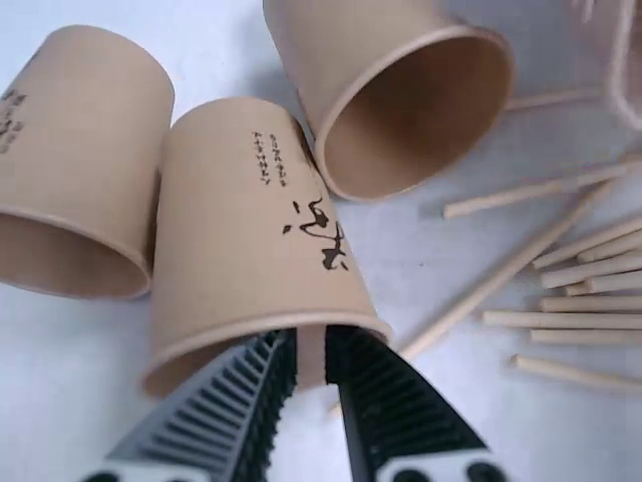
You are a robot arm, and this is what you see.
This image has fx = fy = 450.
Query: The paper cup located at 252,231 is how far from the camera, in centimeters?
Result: 11.8 cm
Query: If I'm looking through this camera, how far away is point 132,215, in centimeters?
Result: 14.7 cm
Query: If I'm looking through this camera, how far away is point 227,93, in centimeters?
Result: 21.7 cm
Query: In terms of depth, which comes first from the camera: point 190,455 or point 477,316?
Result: point 190,455
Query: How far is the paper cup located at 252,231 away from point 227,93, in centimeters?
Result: 12.3 cm
